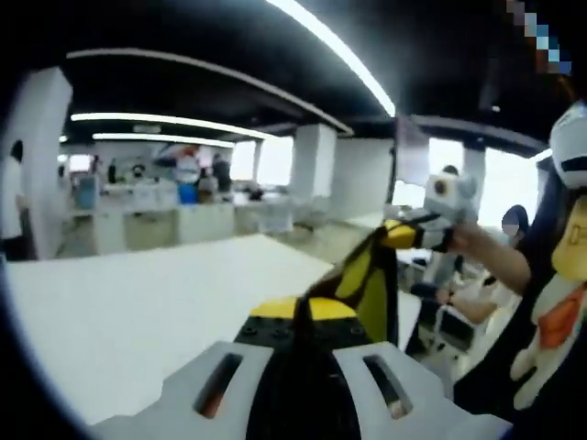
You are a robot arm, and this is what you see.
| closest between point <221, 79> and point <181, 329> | Point <181, 329> |
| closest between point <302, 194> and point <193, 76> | Point <193, 76> |
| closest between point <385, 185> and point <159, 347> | Point <159, 347> |
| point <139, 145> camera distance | 3.92 m |
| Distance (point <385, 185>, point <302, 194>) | 2.14 m |
